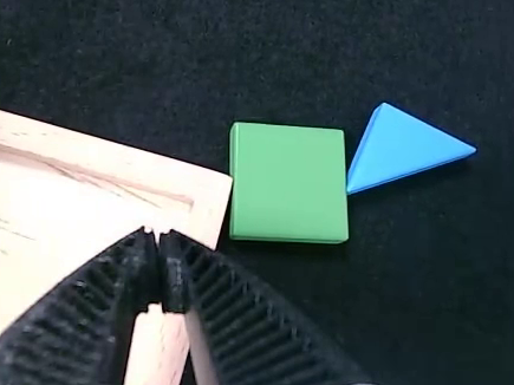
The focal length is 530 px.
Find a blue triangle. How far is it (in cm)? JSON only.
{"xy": [404, 149], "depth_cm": 17.3}
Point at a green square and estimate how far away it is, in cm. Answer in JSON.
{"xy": [288, 183], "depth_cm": 16.4}
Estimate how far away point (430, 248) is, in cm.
17.3
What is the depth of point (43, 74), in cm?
17.2
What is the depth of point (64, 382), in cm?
8.3
